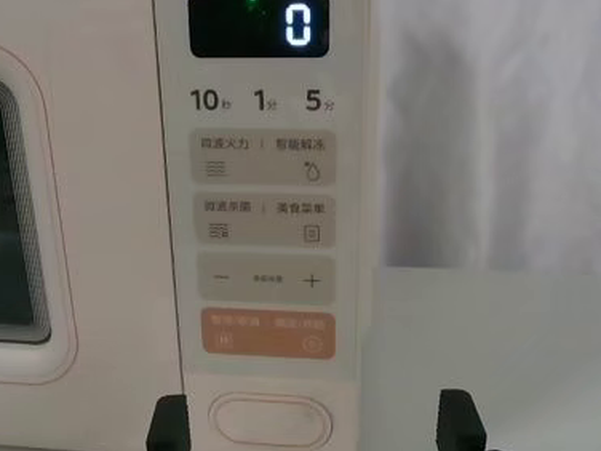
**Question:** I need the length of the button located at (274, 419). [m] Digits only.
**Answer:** 0.057

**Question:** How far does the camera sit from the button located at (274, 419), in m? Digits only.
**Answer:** 0.295

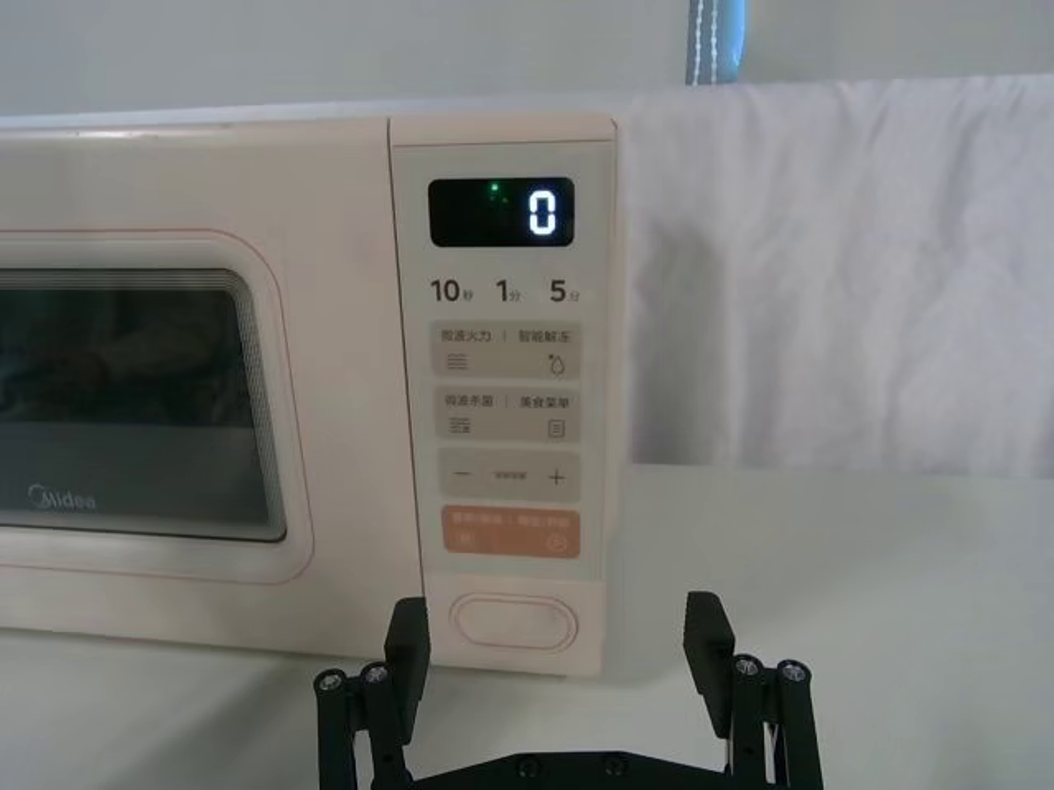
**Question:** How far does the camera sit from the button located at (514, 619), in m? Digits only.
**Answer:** 0.294

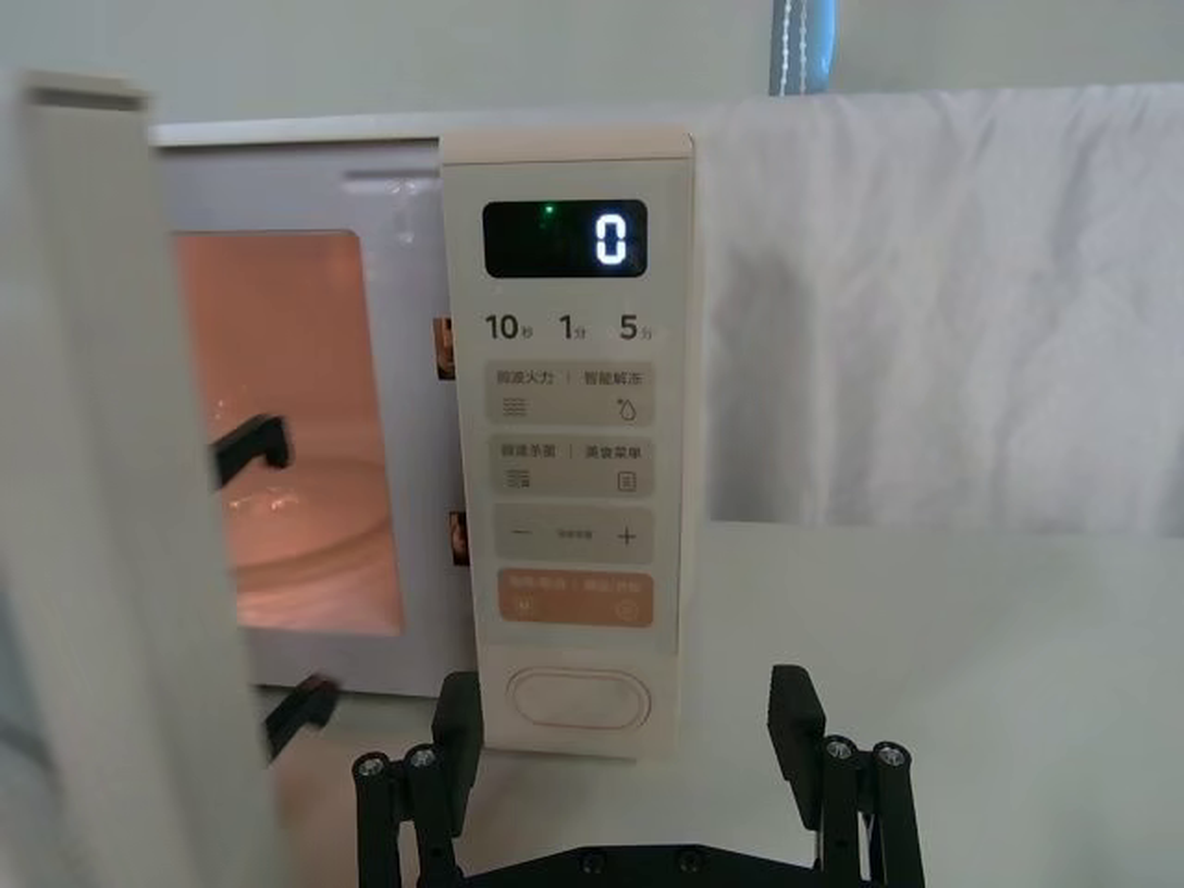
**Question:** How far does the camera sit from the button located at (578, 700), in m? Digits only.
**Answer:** 0.295

